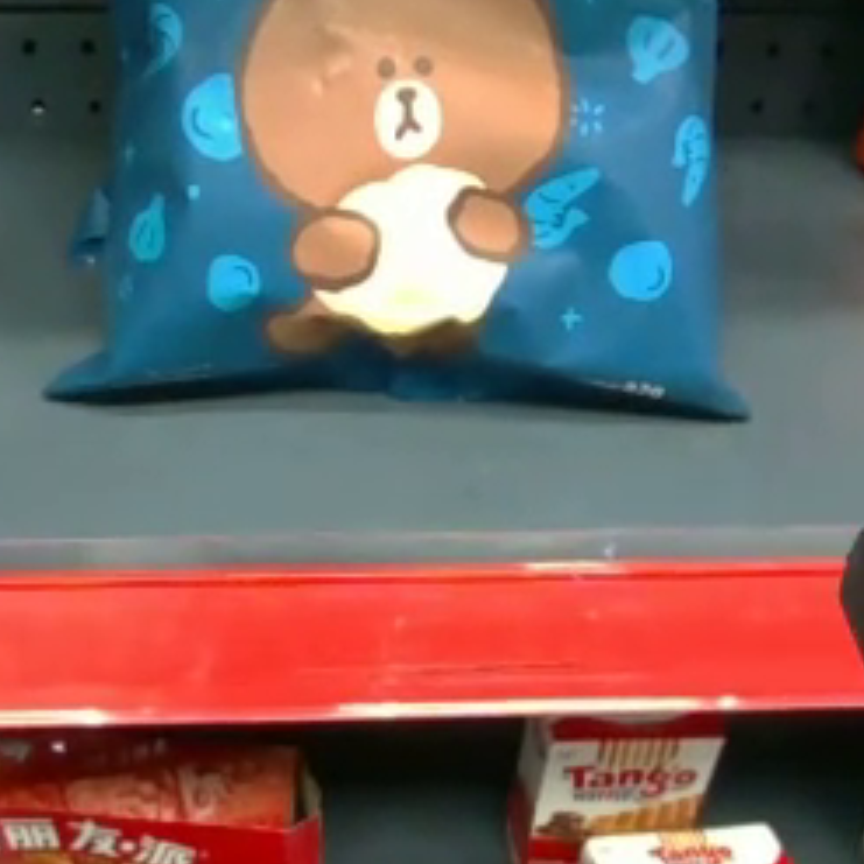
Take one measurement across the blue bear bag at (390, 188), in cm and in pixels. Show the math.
Actual size ≈ 17.6 cm
Opposite edges: (106, 188), (715, 188)
Apparent size = 715 − 106 = 609 px
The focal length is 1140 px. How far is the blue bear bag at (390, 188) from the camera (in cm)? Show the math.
Depth = focal length × actual size / apparent size = 1140 × 17.6 / 609 = 32.9 cm
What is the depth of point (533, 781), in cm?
65.9
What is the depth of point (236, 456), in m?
0.33
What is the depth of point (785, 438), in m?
0.34
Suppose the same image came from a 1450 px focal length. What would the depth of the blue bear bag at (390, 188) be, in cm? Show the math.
Depth = focal length × actual size / apparent size = 1450 × 17.6 / 609 = 41.9 cm
